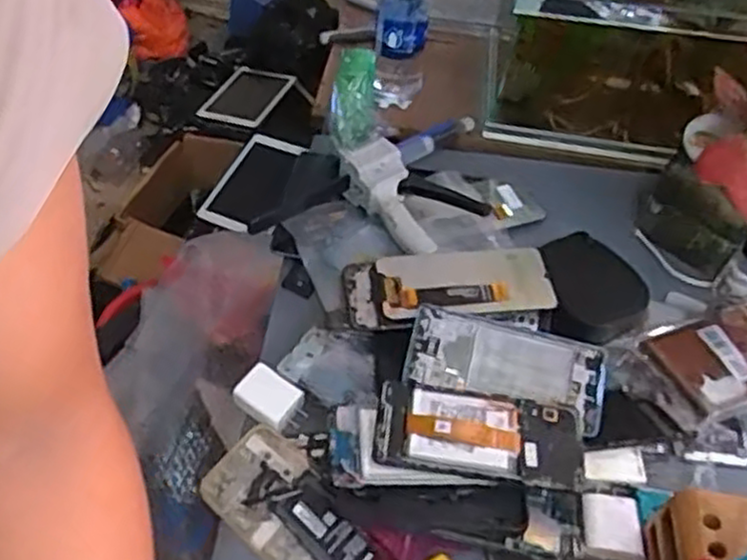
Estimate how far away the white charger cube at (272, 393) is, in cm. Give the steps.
Opposite edges: (242, 378), (293, 416)
True size ≈ 5.6 cm
Size in the image = sqrt((293 - 242)^2 + (416 - 378)^2) = 64 px
Focal length ≈ 750 px
Depth = focal length * true size / size in the image = 750 * 5.6 / 64 = 65.6 cm
